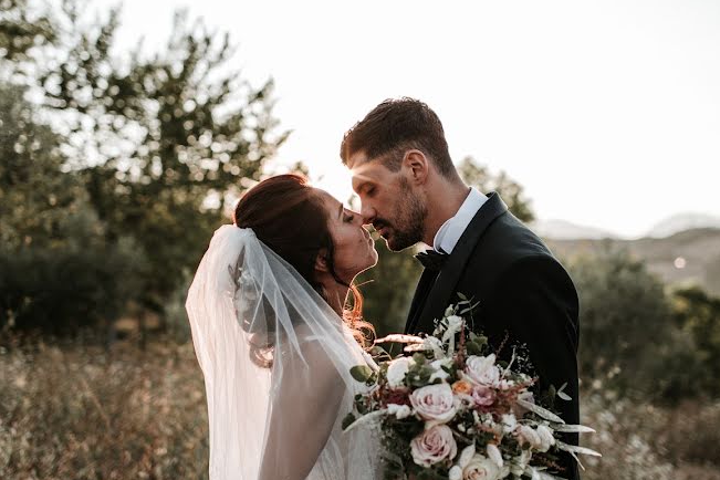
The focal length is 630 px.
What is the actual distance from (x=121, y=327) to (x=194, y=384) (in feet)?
51.2

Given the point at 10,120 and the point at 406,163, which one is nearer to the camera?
the point at 406,163

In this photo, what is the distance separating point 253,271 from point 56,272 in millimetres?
13947

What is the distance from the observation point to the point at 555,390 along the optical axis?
213 centimetres

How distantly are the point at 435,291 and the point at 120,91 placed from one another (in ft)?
66.2

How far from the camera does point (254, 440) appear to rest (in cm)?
264

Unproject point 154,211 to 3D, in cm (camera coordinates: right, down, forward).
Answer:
(-660, -91, 2049)

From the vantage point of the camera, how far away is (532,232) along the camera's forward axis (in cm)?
264

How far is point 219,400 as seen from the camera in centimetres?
269

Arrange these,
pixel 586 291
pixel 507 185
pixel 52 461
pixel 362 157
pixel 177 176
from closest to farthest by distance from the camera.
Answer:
pixel 362 157 → pixel 52 461 → pixel 586 291 → pixel 177 176 → pixel 507 185

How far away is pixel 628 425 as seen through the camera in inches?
297

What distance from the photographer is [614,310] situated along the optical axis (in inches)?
520

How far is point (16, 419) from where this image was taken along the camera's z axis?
5416mm

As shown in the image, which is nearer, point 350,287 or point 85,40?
point 350,287

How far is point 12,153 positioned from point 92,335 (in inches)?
137

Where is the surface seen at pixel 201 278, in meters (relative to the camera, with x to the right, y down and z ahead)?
(-0.68, 0.16, 2.74)

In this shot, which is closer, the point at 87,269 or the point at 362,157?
the point at 362,157

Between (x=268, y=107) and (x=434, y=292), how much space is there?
19.7 metres

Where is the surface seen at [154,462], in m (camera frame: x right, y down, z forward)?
(-1.59, 1.72, 4.96)

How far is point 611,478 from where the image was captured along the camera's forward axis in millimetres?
5373

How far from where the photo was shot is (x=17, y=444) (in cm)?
466

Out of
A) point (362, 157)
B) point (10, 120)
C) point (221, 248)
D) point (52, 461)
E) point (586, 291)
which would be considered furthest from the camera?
point (586, 291)

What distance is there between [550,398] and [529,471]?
317mm
